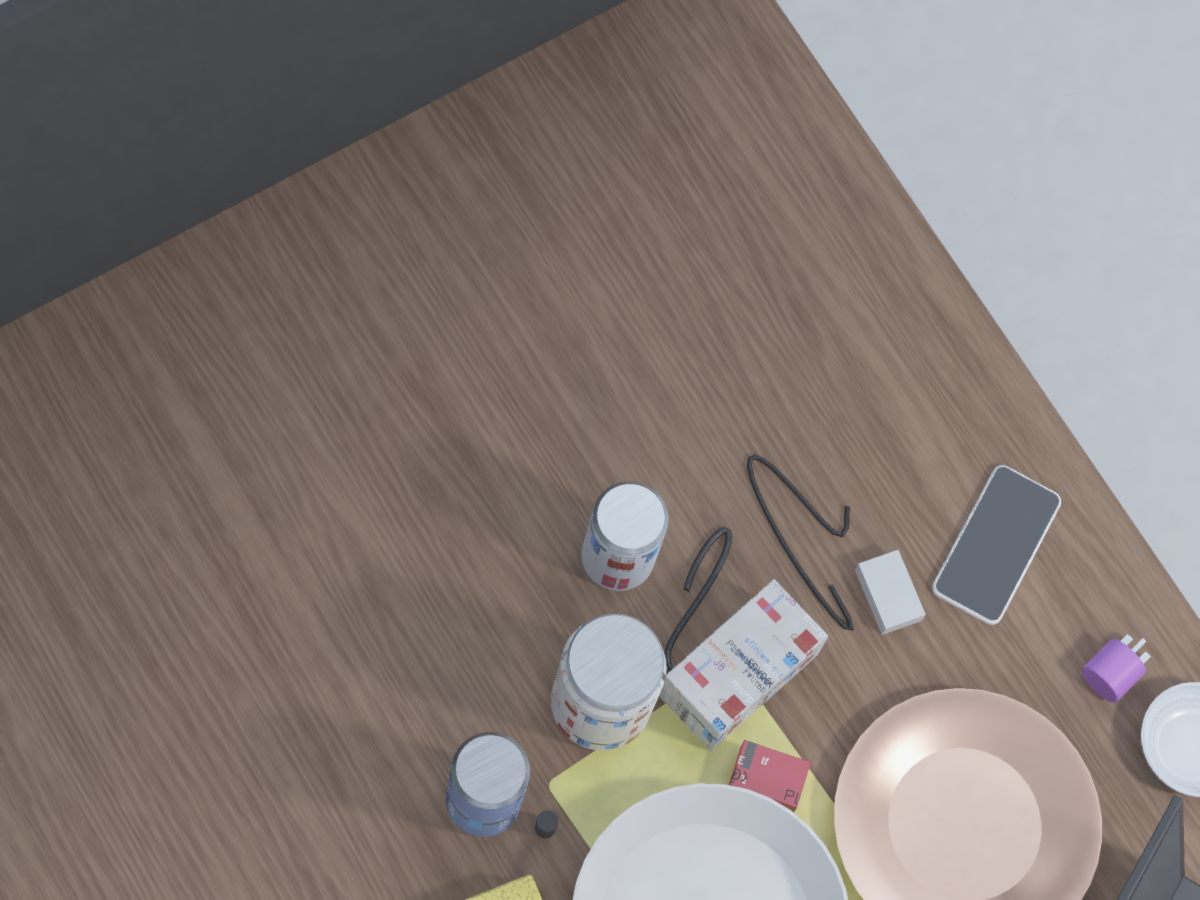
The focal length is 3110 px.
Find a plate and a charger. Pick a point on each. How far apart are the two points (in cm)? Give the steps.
Plate: pixel (967, 804), depth ~ 273.8 cm
Charger: pixel (1115, 668), depth ~ 275.5 cm
Gap in the image plane ~ 17.8 cm
Depth gap = 275.5 - 273.8 = 1.7 cm
Straight-line distance = sqrt(gap in the image plane**2 + depth gap**2) = sqrt(17.8**2 + 1.7**2) = 17.9 cm
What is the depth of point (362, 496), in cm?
278.5
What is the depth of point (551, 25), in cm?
291.4
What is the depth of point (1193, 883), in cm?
272.5
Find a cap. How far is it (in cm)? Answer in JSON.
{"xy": [546, 824], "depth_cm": 267.4}
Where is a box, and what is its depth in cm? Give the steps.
Location: (770, 773)
Edge pixels: (735, 765), (802, 787)
Apparent size = sqrt((802 - 735)**2 + (787 - 765)**2) = 71 px
Real size ~ 6.1 cm
Depth = focal length * real size / apparent size = 3110 * 6.1 / 71 = 267.2 cm
